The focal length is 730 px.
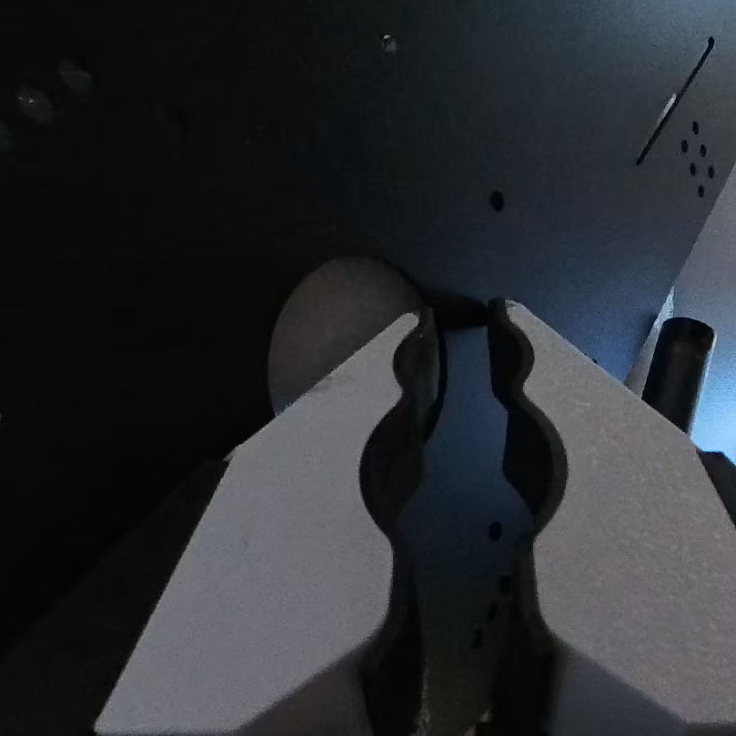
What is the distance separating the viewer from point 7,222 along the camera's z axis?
0.311ft

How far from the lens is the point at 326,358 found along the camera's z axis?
0.425 feet

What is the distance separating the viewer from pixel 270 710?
67 mm

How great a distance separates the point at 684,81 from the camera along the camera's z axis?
208 mm

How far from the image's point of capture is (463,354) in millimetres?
150

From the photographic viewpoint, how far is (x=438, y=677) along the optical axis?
144mm

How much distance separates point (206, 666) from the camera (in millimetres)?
72

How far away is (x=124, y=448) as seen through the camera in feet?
0.342

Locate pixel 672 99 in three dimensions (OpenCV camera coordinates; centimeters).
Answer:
(9.1, -7.9, 20.4)

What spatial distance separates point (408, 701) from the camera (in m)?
0.138
